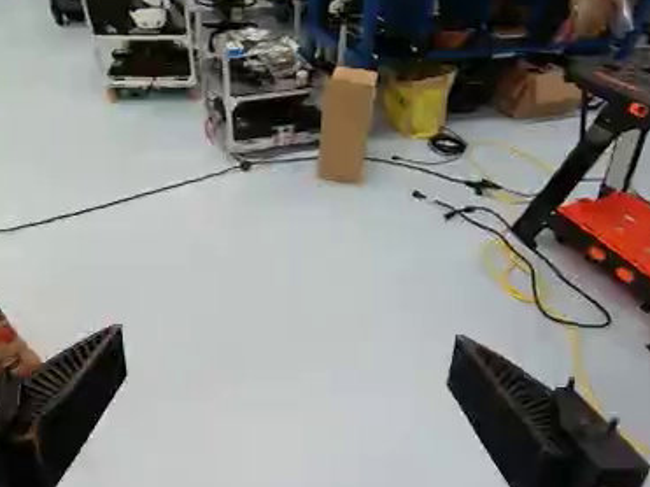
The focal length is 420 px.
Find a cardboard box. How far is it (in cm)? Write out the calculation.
Location: (349, 90)
Edges: (337, 182), (352, 69)
Apparent size = √((352 − 337)² + (182 − 69)²) = 114 px
Real size ≈ 48.0 cm
Depth = focal length × real size / apparent size = 420 × 48.0 / 114 = 176.8 cm
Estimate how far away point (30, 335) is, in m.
1.272
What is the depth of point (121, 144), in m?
2.208
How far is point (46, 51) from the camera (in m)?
3.392
